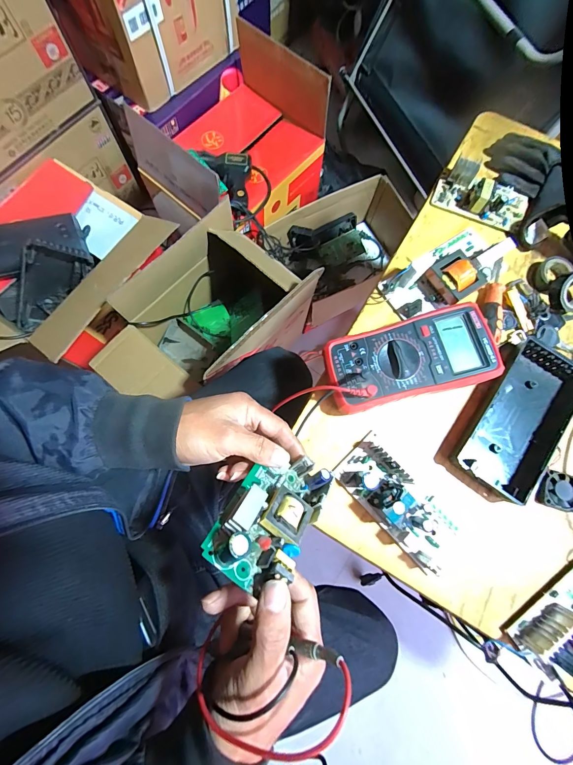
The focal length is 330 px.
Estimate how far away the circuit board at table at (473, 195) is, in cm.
45.3
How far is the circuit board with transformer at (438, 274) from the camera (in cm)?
41.8
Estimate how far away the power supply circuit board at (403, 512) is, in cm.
34.9
